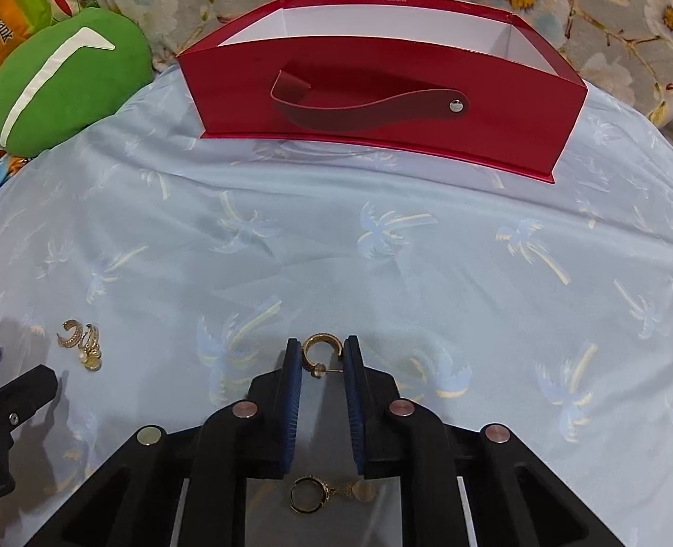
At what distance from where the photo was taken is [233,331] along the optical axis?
0.136 m

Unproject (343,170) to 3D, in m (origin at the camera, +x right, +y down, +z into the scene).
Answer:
(0.005, -0.070, 0.208)

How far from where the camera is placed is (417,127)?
0.214 meters

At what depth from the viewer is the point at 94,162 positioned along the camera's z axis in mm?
256

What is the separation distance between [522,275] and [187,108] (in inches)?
14.61

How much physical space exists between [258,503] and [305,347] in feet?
0.221

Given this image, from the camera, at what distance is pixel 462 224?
17.6 cm

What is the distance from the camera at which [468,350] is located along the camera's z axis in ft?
0.418

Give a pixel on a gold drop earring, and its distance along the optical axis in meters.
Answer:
(309, 493), 0.093 meters

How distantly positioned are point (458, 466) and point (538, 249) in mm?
149

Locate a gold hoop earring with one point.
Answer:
[320,345]

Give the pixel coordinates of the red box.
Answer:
(372, 99)

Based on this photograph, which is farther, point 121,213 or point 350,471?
point 121,213

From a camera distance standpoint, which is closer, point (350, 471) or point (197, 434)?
point (197, 434)

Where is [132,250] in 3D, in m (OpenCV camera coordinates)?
(-0.129, -0.015, 0.170)

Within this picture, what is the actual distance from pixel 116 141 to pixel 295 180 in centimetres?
26.7

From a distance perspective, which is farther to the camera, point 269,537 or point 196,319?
point 196,319

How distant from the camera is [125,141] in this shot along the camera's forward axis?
0.280 meters

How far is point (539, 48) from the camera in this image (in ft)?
0.673

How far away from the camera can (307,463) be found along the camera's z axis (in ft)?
0.328
